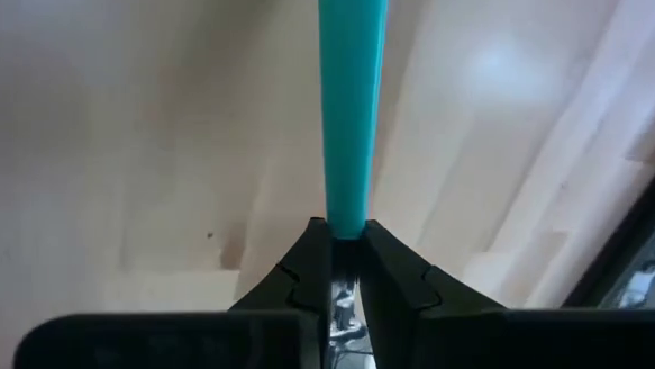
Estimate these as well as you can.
What's the z-distance of the spot at pixel <590, 116> from the camera?
a. 19.5 centimeters b. 28.9 centimeters
a. 19.5 centimeters
Is the spot at pixel <396, 124> less than 20 centimeters out from the lens?
a. No b. Yes
b. Yes
I want to know how far the spot at pixel <0, 227> is from the camera.
a. 6.0 centimeters b. 10.8 centimeters c. 3.3 centimeters d. 1.9 centimeters
b. 10.8 centimeters
The spot at pixel <590, 116> to the spot at pixel <631, 167>, how far?
a. 1.7 centimeters b. 3.6 centimeters c. 0.8 centimeters d. 7.5 centimeters
d. 7.5 centimeters
distance camera the spot at pixel <631, 167>
a. 78.3 centimeters b. 35.4 centimeters c. 52.7 centimeters d. 23.8 centimeters
d. 23.8 centimeters
